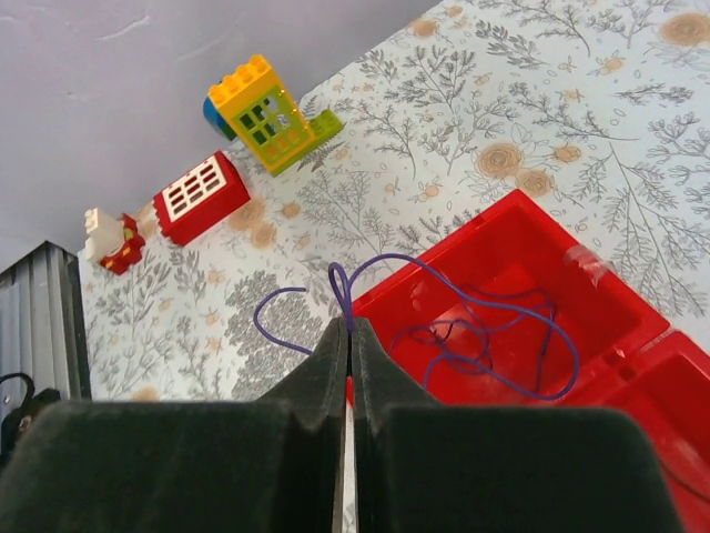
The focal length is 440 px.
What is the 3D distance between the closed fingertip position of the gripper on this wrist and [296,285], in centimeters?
26.6

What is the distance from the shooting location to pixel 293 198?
462mm

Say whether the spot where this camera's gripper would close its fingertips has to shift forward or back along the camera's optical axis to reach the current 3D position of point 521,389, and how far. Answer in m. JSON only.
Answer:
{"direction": "forward", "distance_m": 0.146}

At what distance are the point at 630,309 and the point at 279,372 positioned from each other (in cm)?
26.6

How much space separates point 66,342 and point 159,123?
0.28 metres

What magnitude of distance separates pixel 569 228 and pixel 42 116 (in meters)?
0.55

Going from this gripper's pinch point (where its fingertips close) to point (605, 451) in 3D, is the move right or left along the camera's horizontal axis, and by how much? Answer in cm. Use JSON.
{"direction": "right", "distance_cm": 2.0}

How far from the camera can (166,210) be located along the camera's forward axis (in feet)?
1.56

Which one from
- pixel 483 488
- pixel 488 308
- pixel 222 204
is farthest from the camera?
pixel 222 204

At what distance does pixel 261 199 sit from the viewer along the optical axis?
1.571 feet

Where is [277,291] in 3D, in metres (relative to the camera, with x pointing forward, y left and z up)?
(0.413, 0.073, -0.019)

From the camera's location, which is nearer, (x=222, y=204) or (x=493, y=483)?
(x=493, y=483)

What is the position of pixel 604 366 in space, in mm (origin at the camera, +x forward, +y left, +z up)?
(221, -127, -49)

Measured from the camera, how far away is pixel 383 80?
1.627 ft

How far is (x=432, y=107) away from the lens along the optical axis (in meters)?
0.45

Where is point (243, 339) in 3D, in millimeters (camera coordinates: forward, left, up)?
(404, 104, -63)

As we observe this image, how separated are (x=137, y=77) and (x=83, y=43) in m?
0.06

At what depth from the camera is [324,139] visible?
480 mm

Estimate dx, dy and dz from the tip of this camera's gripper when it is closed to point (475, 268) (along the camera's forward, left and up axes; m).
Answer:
(0.163, -0.087, 0.021)

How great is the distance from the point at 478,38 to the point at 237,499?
1.766 ft

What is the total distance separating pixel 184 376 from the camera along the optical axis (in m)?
0.41

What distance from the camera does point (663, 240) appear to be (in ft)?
1.03

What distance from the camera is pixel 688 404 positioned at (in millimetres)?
230

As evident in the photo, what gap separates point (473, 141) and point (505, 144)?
1.20 inches

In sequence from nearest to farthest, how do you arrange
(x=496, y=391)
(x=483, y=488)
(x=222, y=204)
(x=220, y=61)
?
1. (x=483, y=488)
2. (x=496, y=391)
3. (x=222, y=204)
4. (x=220, y=61)

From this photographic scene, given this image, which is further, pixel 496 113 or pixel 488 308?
pixel 496 113
